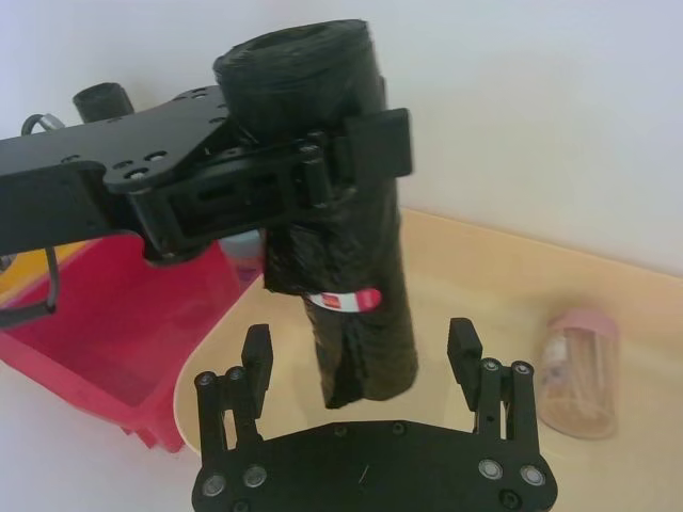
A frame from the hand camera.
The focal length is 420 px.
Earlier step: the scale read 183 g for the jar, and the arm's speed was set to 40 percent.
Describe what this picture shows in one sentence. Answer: A black robot arm holds a dark, wrapped cylindrical object above a pale wooden surface, with a red bin on the left, a clear jar with a pink lid on the right, and another gripper's open jaws at the bottom.
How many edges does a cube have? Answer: A cube has 12 edges.
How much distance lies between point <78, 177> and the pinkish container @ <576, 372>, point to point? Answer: ~12.3 inches
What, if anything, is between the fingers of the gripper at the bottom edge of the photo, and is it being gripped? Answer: The gripper's jaws are open and it does not appear to be gripping anything.
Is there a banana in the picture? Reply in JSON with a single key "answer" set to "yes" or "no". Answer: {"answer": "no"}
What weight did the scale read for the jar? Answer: 183 g
